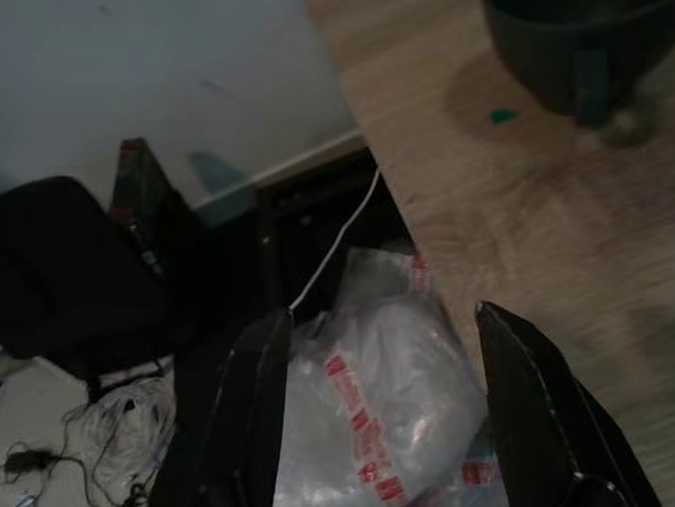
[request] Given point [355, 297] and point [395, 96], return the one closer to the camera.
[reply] Looks like point [395, 96].
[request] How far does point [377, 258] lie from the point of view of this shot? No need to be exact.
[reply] Looks like 100 centimeters.
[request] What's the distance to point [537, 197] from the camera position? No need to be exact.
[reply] I'd estimate 23 centimeters.
